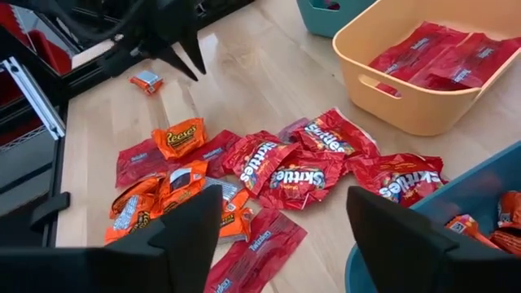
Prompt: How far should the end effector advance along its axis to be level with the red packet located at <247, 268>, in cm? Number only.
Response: 9.3

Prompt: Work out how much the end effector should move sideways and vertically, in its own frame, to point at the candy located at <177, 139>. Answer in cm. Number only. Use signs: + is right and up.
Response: [-12.2, -5.7]

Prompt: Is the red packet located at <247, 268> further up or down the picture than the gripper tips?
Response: down

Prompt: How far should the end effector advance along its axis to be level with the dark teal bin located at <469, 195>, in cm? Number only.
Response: 7.0

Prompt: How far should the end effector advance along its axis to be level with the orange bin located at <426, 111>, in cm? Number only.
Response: 13.4

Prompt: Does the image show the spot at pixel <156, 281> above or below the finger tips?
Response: below

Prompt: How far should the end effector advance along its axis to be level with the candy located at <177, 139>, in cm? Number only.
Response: 23.6

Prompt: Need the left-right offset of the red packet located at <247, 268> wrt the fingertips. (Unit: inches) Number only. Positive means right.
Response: -1.0

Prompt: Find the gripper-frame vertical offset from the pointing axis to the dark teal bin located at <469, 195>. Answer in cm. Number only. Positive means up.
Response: -4.3

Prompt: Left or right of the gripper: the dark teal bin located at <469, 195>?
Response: right

